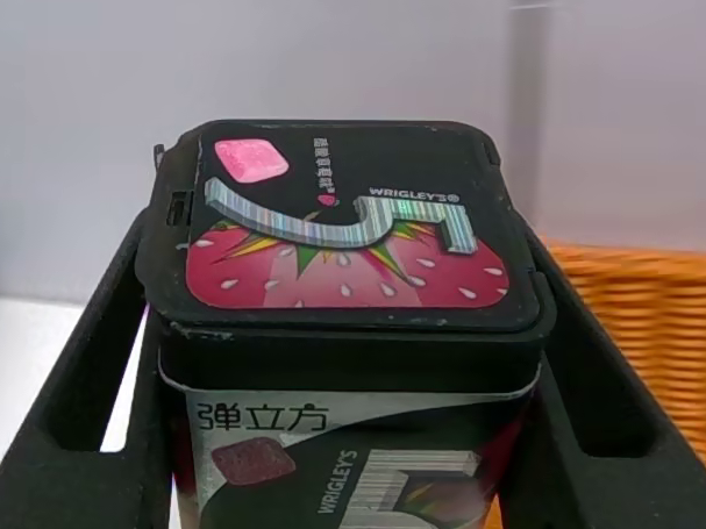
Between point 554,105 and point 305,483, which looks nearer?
point 305,483

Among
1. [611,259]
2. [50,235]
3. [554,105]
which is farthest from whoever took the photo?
[50,235]

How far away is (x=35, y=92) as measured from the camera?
1.041 ft

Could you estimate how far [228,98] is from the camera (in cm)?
30.2

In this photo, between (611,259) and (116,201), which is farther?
(116,201)

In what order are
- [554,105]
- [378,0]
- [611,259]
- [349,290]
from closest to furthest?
[349,290]
[378,0]
[554,105]
[611,259]

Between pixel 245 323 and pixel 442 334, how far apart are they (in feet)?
0.068

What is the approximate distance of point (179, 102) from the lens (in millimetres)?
308

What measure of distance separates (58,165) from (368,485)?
0.306 metres

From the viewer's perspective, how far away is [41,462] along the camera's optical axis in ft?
0.246

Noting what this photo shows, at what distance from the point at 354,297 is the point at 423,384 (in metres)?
0.013

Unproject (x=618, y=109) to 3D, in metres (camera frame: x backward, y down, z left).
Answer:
(-0.276, -0.054, -0.091)

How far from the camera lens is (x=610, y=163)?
29.7 centimetres

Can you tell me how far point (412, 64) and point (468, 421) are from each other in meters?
0.203

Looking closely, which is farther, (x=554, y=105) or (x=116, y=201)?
(x=116, y=201)

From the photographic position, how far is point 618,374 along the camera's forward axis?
3.63 inches

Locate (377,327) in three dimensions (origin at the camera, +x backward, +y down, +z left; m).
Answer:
(-0.081, 0.007, -0.002)

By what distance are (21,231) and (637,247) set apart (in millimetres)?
315

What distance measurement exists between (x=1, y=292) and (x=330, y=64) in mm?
303

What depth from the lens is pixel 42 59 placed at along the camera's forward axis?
300 mm

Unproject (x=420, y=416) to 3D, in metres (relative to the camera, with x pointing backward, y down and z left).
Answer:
(-0.089, 0.018, -0.007)

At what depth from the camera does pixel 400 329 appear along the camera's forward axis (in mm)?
81

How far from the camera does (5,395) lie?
424 mm
